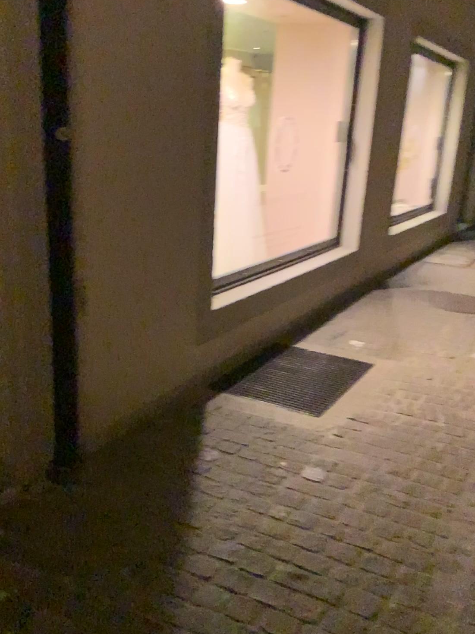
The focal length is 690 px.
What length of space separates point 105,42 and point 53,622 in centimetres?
186

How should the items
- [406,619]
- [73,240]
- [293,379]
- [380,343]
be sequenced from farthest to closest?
[380,343] → [293,379] → [73,240] → [406,619]

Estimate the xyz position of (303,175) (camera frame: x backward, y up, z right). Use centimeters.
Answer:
(-467, 95, 44)

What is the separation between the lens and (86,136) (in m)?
2.40

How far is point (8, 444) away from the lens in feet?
8.37

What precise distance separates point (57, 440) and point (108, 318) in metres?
0.51

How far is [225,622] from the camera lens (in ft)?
6.20

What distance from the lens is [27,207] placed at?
7.28ft

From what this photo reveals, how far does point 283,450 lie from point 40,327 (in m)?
1.17

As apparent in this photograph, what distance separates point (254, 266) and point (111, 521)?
2128 mm

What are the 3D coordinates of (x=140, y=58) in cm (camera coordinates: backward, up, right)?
(-259, 96, -36)

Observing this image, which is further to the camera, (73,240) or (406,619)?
(73,240)

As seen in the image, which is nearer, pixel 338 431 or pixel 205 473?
pixel 205 473

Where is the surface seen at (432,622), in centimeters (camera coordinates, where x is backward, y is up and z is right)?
(-195, -88, 56)

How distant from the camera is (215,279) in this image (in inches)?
137

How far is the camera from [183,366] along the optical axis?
3273 mm

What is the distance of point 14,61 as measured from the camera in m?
2.13

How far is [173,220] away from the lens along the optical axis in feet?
9.80

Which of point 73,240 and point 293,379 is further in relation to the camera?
point 293,379

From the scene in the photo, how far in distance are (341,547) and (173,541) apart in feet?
1.83

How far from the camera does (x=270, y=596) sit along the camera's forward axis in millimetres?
2004

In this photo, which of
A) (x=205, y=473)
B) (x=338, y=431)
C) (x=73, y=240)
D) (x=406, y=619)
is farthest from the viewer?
(x=338, y=431)

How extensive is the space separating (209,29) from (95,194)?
1.01 m
